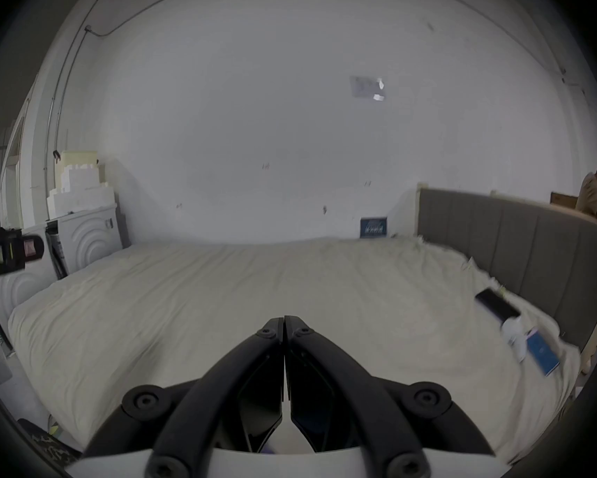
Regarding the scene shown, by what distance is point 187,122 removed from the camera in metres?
1.038

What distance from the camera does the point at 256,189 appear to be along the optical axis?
3.799 feet

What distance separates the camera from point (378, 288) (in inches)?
23.07

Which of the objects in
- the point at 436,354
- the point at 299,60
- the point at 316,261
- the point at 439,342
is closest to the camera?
the point at 436,354

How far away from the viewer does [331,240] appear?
112.6 centimetres

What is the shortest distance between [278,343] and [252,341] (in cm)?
1.2

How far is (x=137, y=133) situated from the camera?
3.436 ft

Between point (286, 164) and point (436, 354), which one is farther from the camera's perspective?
point (286, 164)

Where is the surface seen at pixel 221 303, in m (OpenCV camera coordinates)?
(-0.227, 0.195, 0.542)

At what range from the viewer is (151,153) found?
1.094m

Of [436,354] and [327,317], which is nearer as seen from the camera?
[436,354]

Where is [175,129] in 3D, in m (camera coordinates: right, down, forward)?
(-0.838, -0.756, 1.050)

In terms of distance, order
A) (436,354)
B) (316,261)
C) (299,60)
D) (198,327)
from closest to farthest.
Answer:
(436,354) < (198,327) < (316,261) < (299,60)

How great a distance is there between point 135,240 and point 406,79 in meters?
2.396

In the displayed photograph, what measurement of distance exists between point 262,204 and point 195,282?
2.165ft

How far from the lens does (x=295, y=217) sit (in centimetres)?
119.6

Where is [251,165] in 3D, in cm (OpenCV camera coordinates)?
(-28.0, -44.2, 112.1)

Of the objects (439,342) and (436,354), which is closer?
(436,354)

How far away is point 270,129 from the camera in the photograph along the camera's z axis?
1.060 metres

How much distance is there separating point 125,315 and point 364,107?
1.523m

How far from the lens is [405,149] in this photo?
1.058m

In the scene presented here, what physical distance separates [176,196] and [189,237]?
0.308 meters

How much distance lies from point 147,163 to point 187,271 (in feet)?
3.313
